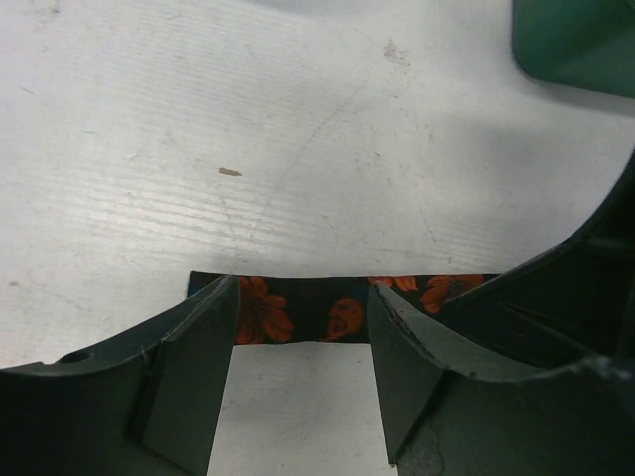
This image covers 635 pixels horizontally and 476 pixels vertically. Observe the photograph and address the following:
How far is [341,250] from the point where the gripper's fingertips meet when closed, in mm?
88

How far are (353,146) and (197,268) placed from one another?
0.117 meters

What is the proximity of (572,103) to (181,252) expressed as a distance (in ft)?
0.929

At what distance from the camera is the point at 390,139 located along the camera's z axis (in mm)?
243

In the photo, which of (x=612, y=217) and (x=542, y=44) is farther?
(x=542, y=44)

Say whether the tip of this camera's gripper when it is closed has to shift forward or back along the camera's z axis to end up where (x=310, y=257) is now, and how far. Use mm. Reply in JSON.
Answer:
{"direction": "forward", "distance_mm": 80}

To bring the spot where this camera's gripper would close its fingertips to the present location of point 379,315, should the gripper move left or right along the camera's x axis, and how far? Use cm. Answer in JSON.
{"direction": "right", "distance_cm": 2.5}

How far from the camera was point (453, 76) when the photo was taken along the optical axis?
25.4cm

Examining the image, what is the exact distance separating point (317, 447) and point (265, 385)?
0.048 meters

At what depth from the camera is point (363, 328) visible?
0.219m

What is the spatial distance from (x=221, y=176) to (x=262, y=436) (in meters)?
0.149

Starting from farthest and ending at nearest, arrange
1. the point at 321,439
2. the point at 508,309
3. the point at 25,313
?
the point at 321,439 → the point at 25,313 → the point at 508,309

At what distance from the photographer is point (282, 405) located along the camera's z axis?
222 mm

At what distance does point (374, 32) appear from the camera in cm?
24.4

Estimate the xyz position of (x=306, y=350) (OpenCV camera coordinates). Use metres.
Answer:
(-0.005, 0.063, 0.226)

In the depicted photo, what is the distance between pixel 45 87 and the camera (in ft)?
0.665

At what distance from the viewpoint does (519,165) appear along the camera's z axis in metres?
0.262

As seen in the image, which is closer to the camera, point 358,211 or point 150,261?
point 150,261

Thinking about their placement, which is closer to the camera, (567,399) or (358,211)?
(567,399)

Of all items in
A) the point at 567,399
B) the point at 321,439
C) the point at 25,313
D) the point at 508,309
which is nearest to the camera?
the point at 567,399

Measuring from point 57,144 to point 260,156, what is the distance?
0.350 ft

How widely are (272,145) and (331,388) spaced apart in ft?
0.480

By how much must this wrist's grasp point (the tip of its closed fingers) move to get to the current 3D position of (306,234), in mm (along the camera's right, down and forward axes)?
(0, -22, 80)

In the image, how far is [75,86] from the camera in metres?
0.206

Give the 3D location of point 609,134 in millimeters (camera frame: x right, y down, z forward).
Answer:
(213, -78, 279)

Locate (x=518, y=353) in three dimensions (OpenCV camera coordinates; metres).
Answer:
(0.088, 0.048, 0.168)

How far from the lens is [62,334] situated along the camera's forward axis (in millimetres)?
200
